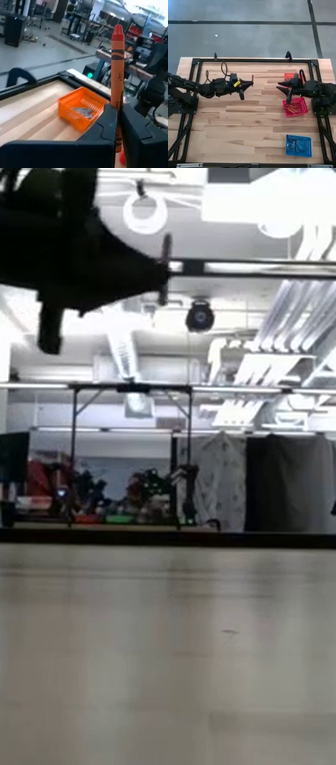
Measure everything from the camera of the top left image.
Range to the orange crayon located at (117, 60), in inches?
3.8 inches
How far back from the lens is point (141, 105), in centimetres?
53.5 centimetres
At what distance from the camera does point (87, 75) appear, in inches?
85.1 inches
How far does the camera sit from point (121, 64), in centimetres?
9.8 centimetres
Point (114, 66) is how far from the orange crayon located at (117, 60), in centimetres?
0.4 centimetres
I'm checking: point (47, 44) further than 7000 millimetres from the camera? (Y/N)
N
